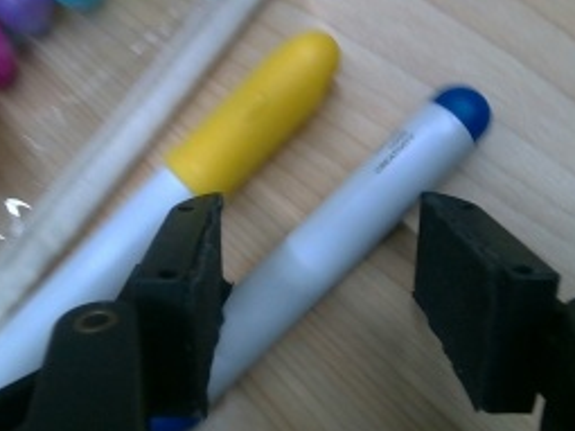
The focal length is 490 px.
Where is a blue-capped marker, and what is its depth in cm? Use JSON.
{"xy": [330, 242], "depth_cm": 10.2}
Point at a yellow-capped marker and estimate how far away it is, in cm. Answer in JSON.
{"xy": [273, 100], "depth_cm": 11.0}
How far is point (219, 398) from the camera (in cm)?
11.0
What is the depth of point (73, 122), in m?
0.129
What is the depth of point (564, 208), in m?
0.110
